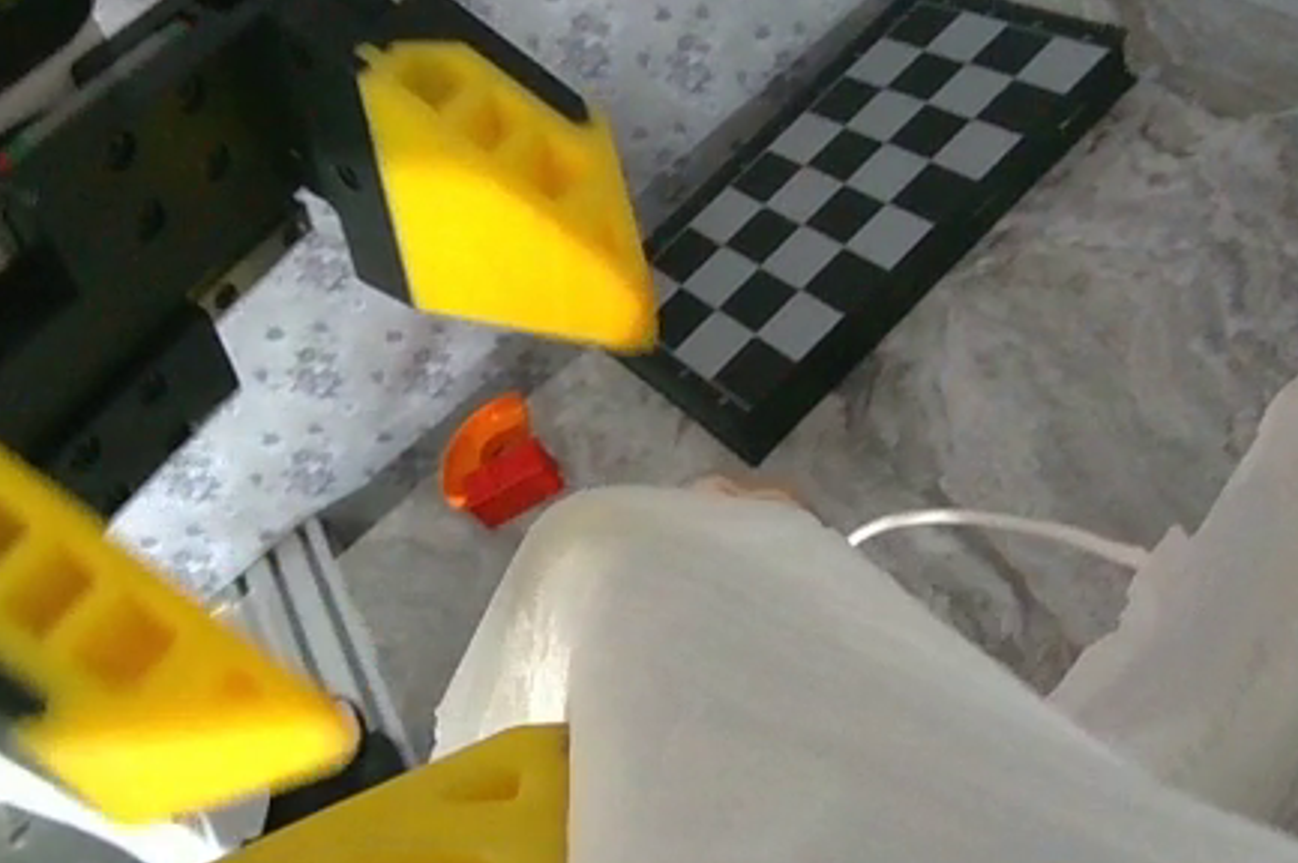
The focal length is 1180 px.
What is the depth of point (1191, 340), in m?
0.620
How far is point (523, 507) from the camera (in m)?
0.788
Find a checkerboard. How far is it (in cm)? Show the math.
Pixel: (888, 199)
Edges: (659, 394), (1039, 11)
Apparent size = sqrt((1039 - 659)**2 + (394 - 11)**2) = 540 px
Real size ~ 35.9 cm
Distance = focal length * real size / apparent size = 1180 * 35.9 / 540 = 78.4 cm
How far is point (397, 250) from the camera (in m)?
0.221
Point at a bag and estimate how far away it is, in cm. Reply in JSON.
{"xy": [948, 783], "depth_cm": 7.0}
